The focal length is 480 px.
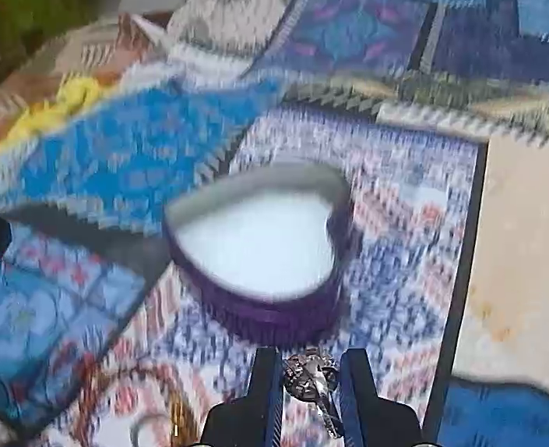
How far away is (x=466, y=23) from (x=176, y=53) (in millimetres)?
412

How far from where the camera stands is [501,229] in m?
0.260

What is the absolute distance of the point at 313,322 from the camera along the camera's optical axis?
8.34 inches

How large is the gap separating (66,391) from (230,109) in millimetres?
285

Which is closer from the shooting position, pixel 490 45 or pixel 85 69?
pixel 490 45

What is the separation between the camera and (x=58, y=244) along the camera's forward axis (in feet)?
0.954

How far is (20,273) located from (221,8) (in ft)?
1.688

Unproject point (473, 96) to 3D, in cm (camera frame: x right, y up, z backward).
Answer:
(16.3, 10.7, -36.5)

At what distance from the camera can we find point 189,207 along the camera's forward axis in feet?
0.839

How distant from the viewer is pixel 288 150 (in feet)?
1.090

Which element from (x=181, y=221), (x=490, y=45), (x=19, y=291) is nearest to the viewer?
(x=181, y=221)

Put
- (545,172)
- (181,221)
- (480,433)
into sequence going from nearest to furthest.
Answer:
(480,433) → (181,221) → (545,172)

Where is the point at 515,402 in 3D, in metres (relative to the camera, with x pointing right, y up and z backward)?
(0.102, -0.075, -0.175)

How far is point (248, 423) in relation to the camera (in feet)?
0.299

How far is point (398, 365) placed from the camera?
0.653ft

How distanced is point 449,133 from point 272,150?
0.425ft

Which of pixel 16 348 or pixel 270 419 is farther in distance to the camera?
pixel 16 348

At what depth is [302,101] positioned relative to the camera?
14.77 inches

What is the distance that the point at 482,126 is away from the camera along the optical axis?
33.4cm

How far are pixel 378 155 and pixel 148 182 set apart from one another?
170 millimetres

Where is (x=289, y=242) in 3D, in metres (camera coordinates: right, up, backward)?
(0.007, -0.009, -0.242)

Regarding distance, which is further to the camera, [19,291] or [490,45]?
[490,45]

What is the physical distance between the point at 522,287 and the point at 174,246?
0.592 feet
